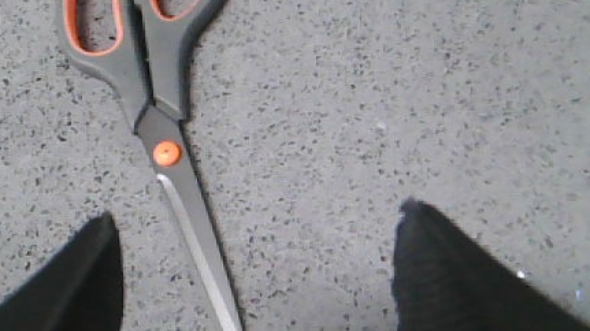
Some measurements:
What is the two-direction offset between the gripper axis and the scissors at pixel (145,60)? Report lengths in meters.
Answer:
0.048 m left; 0.022 m down.
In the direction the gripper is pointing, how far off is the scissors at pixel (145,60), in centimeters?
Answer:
17.1 cm.
